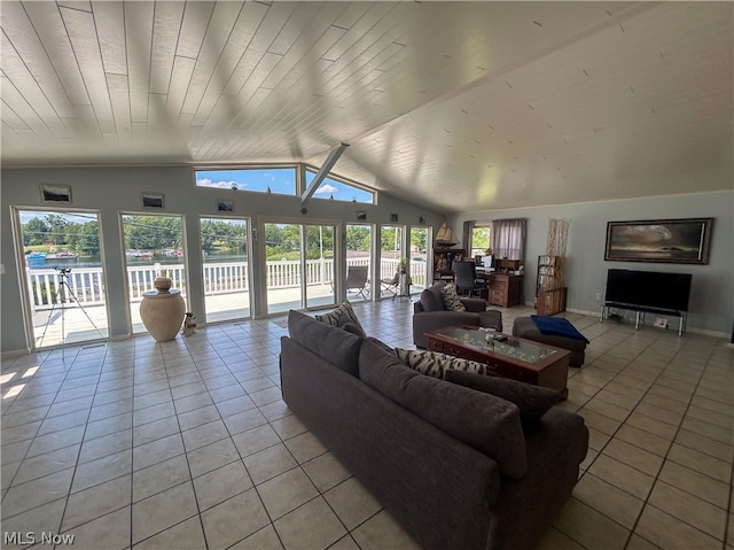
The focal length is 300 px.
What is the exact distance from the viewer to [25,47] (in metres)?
1.50

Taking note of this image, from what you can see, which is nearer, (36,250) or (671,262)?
(36,250)

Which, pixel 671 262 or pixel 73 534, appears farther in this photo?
pixel 671 262

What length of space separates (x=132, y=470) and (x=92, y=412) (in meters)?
1.04

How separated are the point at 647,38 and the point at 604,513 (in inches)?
121

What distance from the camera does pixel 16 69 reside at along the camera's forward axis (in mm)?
1654

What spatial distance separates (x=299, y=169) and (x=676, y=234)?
645cm

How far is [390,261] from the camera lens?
7766 millimetres

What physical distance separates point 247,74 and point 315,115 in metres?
1.12

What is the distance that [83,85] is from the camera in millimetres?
1930

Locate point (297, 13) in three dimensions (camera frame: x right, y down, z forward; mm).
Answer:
(-356, -1343, 1549)

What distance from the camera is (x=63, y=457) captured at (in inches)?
78.7

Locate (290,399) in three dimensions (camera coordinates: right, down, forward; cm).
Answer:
(-62, 101, 245)

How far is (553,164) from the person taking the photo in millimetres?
4367

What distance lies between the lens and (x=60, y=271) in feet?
13.3

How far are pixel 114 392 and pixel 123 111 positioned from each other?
2491mm

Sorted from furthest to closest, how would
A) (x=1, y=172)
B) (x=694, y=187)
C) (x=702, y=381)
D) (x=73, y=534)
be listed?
(x=694, y=187)
(x=1, y=172)
(x=702, y=381)
(x=73, y=534)

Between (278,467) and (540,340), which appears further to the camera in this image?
(540,340)

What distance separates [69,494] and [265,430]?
1.08 meters

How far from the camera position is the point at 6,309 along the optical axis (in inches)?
145

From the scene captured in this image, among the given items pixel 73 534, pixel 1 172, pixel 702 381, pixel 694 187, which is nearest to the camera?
pixel 73 534

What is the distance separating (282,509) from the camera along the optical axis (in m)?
1.61

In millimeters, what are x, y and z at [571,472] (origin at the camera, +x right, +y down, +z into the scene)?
(1024, 986, 1508)
